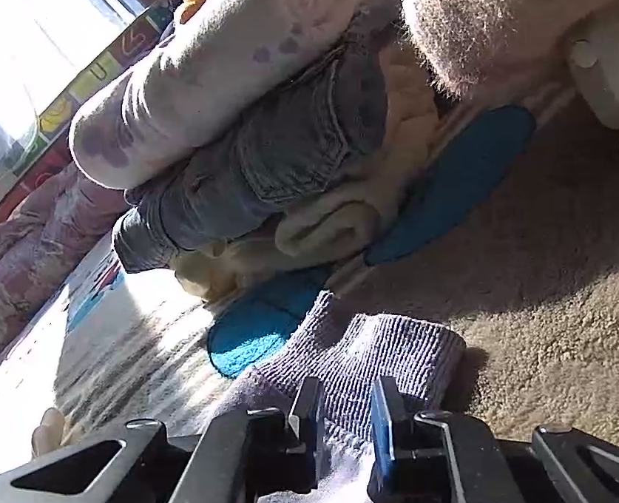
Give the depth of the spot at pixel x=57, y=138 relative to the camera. 165.1 cm
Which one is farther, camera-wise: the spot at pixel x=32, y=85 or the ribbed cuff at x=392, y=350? the spot at pixel x=32, y=85
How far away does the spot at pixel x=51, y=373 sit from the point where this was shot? 61.6 cm
